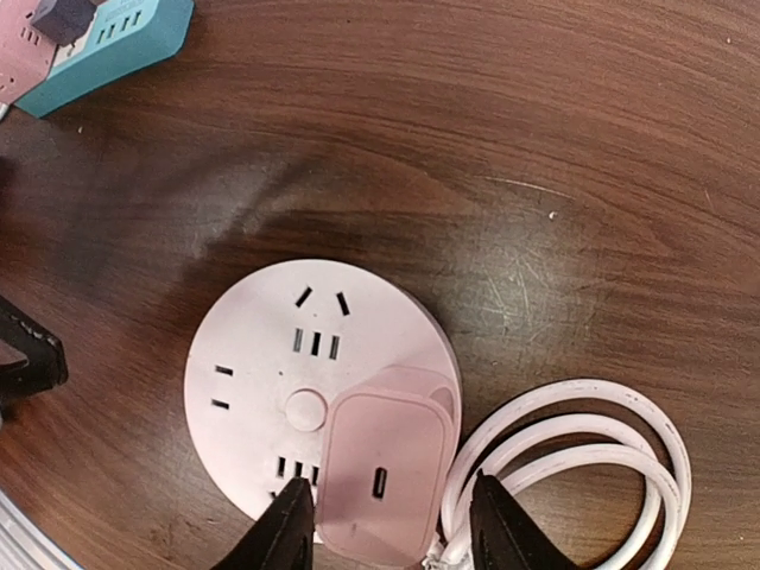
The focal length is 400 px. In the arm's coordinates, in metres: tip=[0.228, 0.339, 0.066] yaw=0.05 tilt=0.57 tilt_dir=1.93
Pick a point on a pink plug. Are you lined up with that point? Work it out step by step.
Pink plug: at (392, 434)
Where the gripper would land: (392, 498)
Gap right in the picture ≈ 0.003 m
Gap up in the picture ≈ 0.021 m
Picture right, in the arm's axes = (cos(yaw), sin(yaw)) = (cos(0.05), sin(0.05)) = (0.999, 0.050)
Picture up, in the arm's axes = (-sin(yaw), cos(yaw)) = (-0.050, 0.999)
Move = gap right × picture right + gap up × picture up = 0.003 × (0.999, 0.050) + 0.021 × (-0.050, 0.999) = (0.002, 0.021) m
Goal = tip + move = (0.228, 0.339) + (0.002, 0.021) = (0.230, 0.360) m
Length of the move = √(0.002² + 0.021²) = 0.021 m
Lined up (within 0.02 m)? 0.021 ≥ 0.02, so no
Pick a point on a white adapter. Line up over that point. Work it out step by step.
White adapter: at (310, 331)
Where the gripper would land: (392, 498)
Gap right in the picture ≈ -0.031 m
Gap up in the picture ≈ 0.044 m
Picture right, in the arm's axes = (cos(yaw), sin(yaw)) = (cos(0.05), sin(0.05)) = (0.999, 0.050)
Picture up, in the arm's axes = (-sin(yaw), cos(yaw)) = (-0.050, 0.999)
Move = gap right × picture right + gap up × picture up = -0.031 × (0.999, 0.050) + 0.044 × (-0.050, 0.999) = (-0.033, 0.042) m
Goal = tip + move = (0.228, 0.339) + (-0.033, 0.042) = (0.195, 0.381) m
Length of the move = √((-0.033)² + 0.042²) = 0.053 m
Lined up already (within 0.02 m)? 0.053 ≥ 0.02, so no
